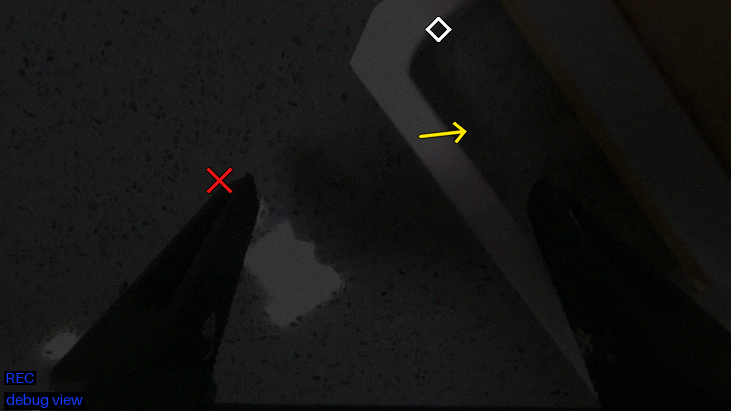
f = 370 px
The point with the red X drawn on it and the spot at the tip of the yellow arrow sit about 0.101 meters from each other.
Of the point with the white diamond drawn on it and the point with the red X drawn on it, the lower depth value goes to the point with the white diamond drawn on it.
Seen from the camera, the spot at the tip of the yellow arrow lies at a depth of 0.145 meters.
